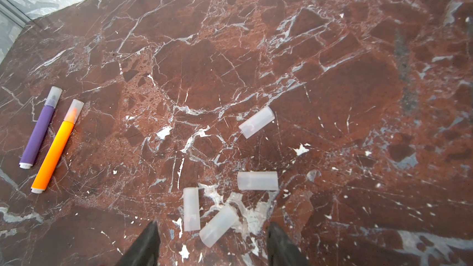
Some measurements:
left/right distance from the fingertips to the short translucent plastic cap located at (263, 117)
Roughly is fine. 5 centimeters to the right.
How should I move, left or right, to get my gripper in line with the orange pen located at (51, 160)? Left.
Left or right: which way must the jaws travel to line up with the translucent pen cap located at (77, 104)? Left.
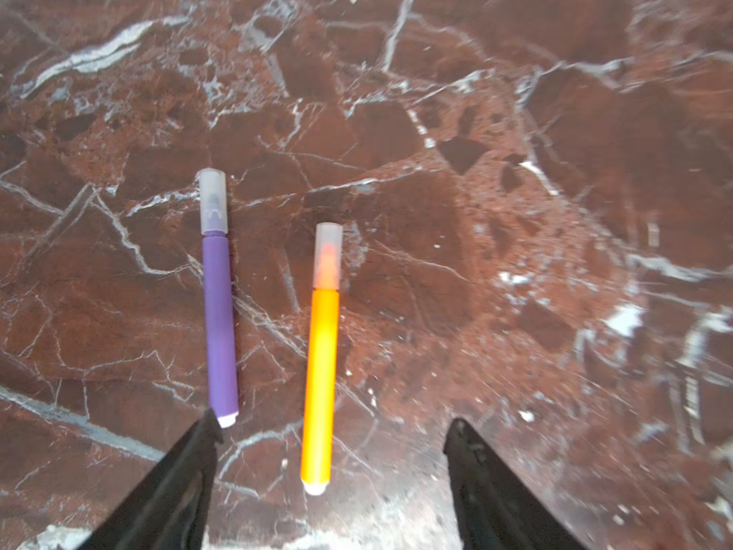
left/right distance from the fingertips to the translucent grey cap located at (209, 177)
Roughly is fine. 7 centimeters to the left.
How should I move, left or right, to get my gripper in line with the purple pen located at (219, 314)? Left.
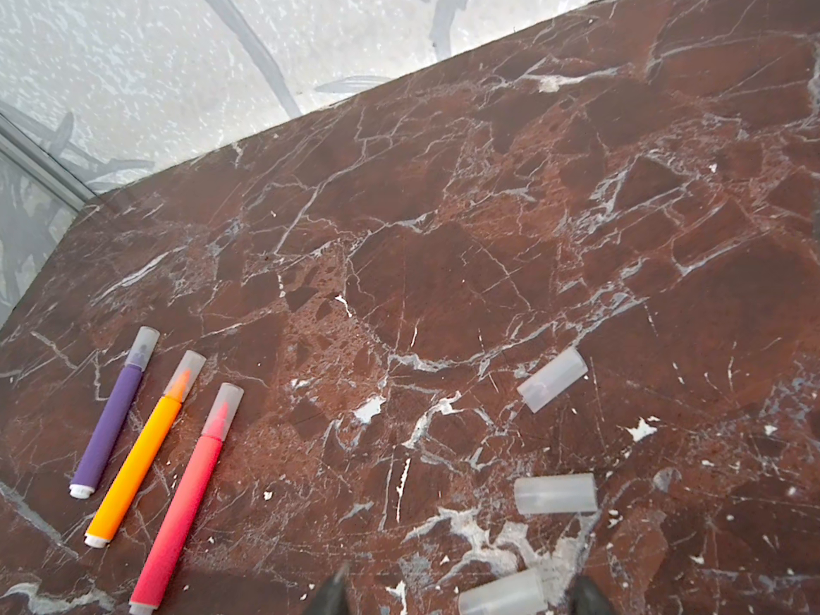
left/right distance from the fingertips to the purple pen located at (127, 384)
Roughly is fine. 27 centimeters to the left.
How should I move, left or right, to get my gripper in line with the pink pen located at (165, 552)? Left.
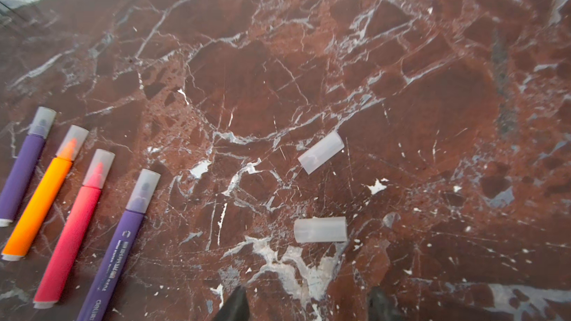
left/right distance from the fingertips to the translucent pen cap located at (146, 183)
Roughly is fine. 15 centimeters to the left.
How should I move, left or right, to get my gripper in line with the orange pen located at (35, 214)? Left.
